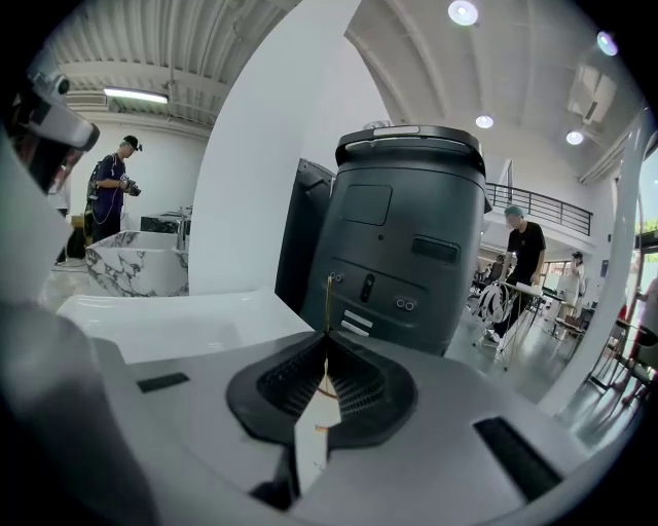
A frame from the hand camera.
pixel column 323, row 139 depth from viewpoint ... 1.358 m
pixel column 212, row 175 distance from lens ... 0.266 m
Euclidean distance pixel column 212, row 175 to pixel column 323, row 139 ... 1.509 m
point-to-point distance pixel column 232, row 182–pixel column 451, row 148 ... 0.558 m
